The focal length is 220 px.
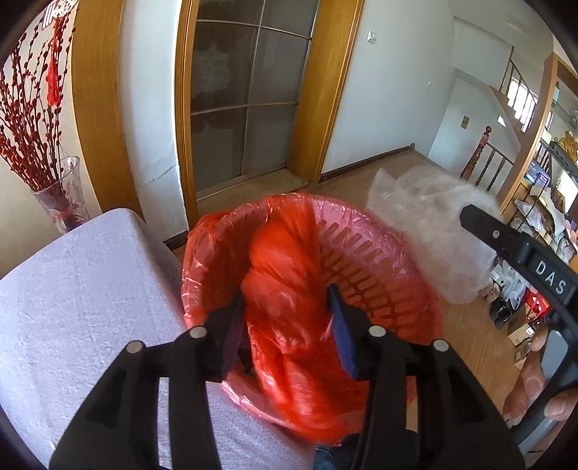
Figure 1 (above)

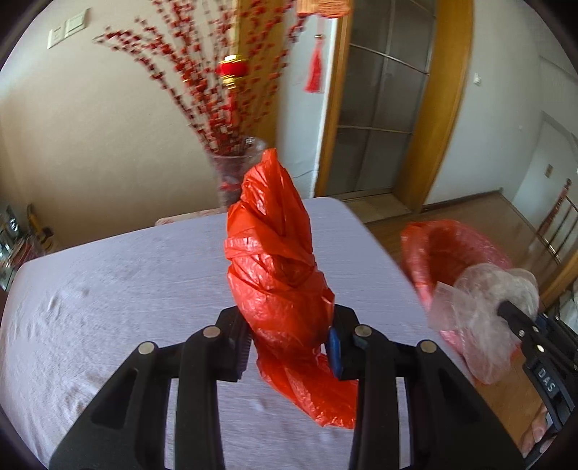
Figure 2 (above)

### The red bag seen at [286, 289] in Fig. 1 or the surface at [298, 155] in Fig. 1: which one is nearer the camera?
the red bag seen at [286, 289] in Fig. 1

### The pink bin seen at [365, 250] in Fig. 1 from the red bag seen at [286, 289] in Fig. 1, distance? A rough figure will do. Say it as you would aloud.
ten inches

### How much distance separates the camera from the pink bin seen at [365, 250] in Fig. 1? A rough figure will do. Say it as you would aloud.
thirteen inches

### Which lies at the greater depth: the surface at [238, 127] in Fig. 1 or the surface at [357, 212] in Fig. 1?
the surface at [238, 127] in Fig. 1

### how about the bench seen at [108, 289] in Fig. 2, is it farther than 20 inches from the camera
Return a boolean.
false

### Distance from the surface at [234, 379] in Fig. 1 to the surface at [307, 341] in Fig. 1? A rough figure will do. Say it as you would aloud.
three inches

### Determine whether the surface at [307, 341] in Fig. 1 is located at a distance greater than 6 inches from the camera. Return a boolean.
false

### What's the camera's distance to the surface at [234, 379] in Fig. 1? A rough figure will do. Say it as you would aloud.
five inches

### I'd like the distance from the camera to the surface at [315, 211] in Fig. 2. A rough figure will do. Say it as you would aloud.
fourteen inches

